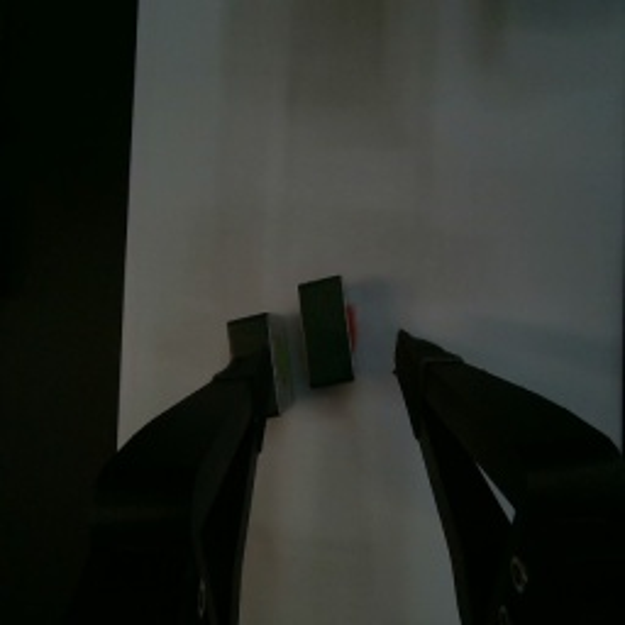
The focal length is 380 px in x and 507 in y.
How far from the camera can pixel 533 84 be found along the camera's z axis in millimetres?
195

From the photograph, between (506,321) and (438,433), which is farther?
(506,321)

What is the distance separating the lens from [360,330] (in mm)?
203

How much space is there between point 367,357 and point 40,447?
198 mm

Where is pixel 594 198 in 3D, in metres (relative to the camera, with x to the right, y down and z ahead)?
(0.141, -0.043, 0.190)

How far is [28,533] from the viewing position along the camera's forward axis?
226mm

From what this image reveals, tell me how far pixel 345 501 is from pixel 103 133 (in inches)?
8.32

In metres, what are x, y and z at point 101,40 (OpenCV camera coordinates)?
(-0.128, -0.123, 0.226)

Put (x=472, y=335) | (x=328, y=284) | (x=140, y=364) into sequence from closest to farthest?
1. (x=328, y=284)
2. (x=472, y=335)
3. (x=140, y=364)

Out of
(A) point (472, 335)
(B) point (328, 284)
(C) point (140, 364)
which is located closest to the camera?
(B) point (328, 284)

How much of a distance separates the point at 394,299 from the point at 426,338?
0.022 m

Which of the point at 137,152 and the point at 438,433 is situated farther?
the point at 137,152

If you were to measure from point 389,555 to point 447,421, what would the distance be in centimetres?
12.1

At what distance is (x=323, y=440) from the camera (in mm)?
205

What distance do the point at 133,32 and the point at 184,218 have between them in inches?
3.56

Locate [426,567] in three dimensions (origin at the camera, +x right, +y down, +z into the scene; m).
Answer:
(0.058, 0.099, 0.198)

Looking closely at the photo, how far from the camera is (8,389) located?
0.750 feet

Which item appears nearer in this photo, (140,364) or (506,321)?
(506,321)

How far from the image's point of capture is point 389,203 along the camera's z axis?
0.665 ft

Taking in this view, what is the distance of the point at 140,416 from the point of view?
0.218 metres

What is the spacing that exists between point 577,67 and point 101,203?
26.5 centimetres

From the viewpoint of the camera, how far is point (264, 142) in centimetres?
21.2

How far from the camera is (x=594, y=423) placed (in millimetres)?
189
